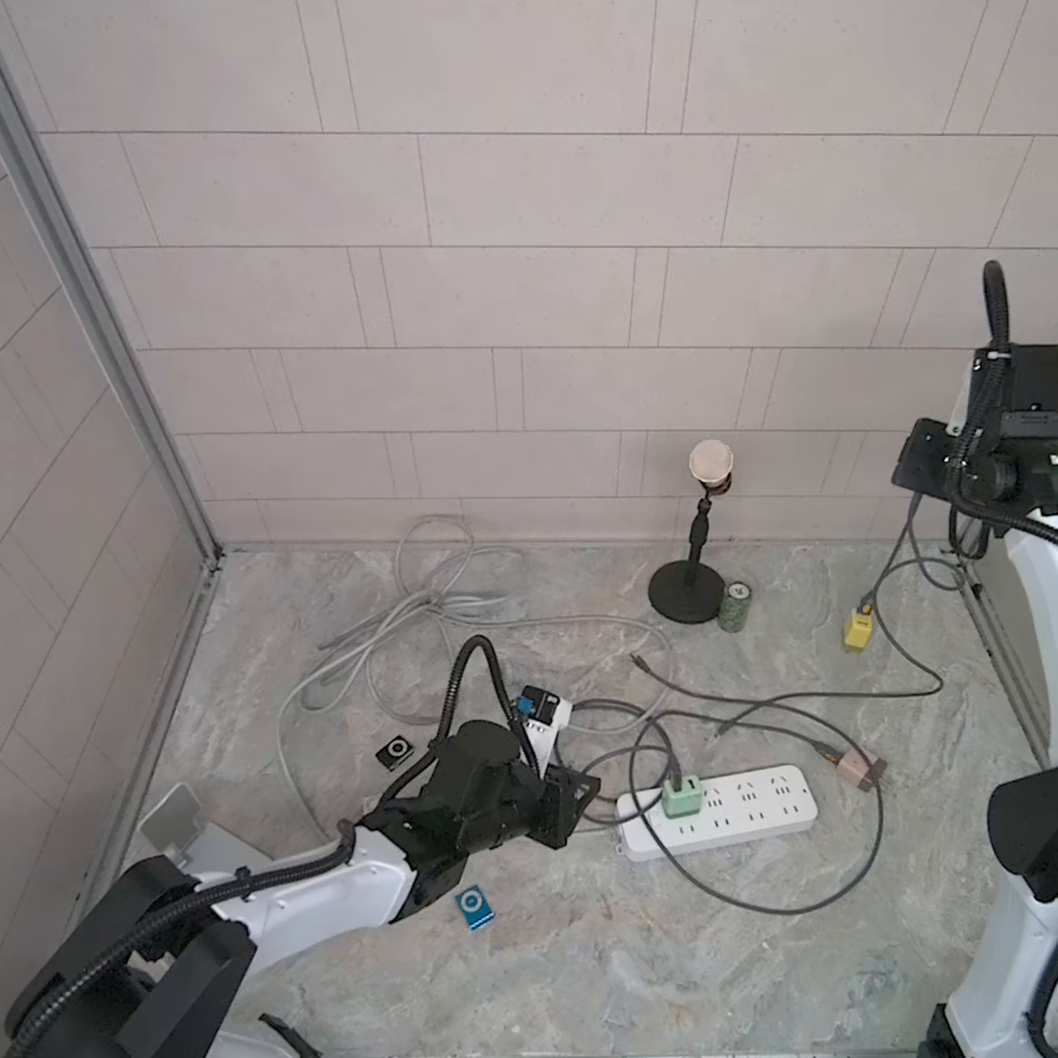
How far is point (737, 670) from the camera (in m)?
1.068
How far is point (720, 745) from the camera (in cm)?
99.5
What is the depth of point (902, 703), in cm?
103.5
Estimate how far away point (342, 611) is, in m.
1.126
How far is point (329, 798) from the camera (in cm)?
94.6
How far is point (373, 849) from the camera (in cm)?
60.4
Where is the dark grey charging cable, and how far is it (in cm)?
(760, 712), 102.2 cm
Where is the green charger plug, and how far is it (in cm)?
(682, 801), 88.0 cm
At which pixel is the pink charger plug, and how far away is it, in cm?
(863, 771), 94.6 cm
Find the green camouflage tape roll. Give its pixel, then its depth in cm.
(737, 597), 106.6 cm
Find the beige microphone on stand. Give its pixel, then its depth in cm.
(687, 592), 113.8 cm
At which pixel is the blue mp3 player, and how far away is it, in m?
(475, 907), 0.854 m
